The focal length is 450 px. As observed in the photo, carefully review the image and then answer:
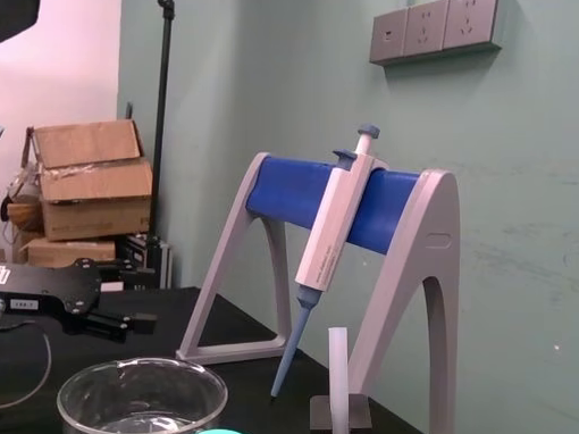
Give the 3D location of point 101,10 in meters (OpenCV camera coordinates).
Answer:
(-1.008, -1.106, 2.522)

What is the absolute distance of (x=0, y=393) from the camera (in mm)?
451

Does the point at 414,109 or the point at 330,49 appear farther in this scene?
the point at 330,49

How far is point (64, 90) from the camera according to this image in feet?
8.199

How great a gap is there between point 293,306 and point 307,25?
695 millimetres

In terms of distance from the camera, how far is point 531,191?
2.134ft

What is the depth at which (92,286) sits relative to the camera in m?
0.426

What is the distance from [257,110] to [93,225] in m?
0.948

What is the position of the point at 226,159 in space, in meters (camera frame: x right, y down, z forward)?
(-0.201, -0.183, 1.471)

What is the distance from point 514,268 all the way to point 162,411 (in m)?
0.570

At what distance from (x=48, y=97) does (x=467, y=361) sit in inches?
98.76

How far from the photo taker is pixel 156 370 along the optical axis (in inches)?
11.86

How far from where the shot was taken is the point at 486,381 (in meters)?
0.690

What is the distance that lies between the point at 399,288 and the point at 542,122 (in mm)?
477

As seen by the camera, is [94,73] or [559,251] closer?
[559,251]

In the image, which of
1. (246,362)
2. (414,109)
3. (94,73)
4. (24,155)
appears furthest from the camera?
(94,73)

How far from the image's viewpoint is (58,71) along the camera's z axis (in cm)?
246.9

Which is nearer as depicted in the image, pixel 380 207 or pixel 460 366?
pixel 380 207

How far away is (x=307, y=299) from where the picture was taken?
0.375 meters

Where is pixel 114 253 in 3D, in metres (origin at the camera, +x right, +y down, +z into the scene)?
(-0.706, 0.151, 1.832)

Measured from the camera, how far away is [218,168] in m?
1.517

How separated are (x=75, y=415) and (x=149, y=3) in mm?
2292

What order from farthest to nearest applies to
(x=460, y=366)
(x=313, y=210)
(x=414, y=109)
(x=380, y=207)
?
1. (x=414, y=109)
2. (x=460, y=366)
3. (x=313, y=210)
4. (x=380, y=207)
